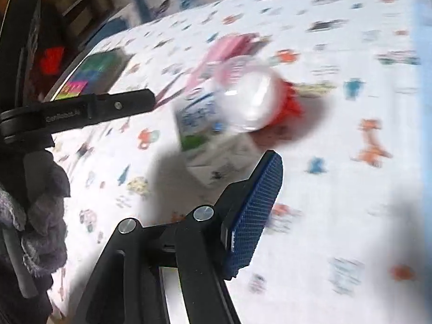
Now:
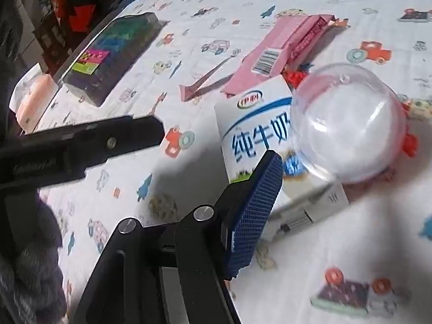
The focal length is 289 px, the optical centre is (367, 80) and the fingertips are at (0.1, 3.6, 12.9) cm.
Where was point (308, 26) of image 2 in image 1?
[237, 43]
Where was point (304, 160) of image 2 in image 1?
[224, 123]
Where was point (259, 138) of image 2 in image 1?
[199, 115]
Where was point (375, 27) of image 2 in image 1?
[290, 38]
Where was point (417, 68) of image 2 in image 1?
[316, 63]
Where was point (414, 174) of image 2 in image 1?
[305, 133]
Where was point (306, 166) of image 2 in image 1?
[225, 126]
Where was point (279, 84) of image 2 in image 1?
[213, 82]
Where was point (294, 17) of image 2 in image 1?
[229, 39]
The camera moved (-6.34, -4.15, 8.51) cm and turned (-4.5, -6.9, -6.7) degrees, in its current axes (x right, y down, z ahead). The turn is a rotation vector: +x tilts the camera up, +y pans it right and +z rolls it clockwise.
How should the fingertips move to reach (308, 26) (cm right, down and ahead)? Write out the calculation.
Same point in image 1: (237, 43)
Lens distortion: too large to triangulate
Depth by eye ≈ 28.9 cm
Right of the camera ≈ -6.1 cm
Down from the camera ≈ -5.6 cm
Offset = (right, down, depth) - fingertips = (-6.1, -5.6, 28.9) - (0.1, 3.6, 12.9) = (-6.2, -9.2, 16.0) cm
Between the fingers? no
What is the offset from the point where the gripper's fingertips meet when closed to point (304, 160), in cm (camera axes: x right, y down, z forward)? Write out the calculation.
Same point in image 1: (224, 123)
Lens distortion: large, but it has little effect on this depth
With the camera's turn undone = (224, 123) rotated by (4.5, 6.9, 6.7) degrees = (263, 84)
Disparity in y = 84 - 160 = -76 px
Pixels from centre = 84 - 80 = 4 px
Depth = (focal length × move down - pixels from centre × move ahead) / disparity = (289 × (-4.15) - 4 × 8.51) / (-76) = (-1199.35 - 34.04) / (-76) = -1233.39 / (-76) = 16.2 cm
Right of the camera ≈ -3.7 cm
Down from the camera ≈ 4.7 cm
Offset = (right, down, depth) - fingertips = (-3.7, 4.7, 16.2) - (0.1, 3.6, 12.9) = (-3.8, 1.1, 3.3) cm
Between the fingers? no
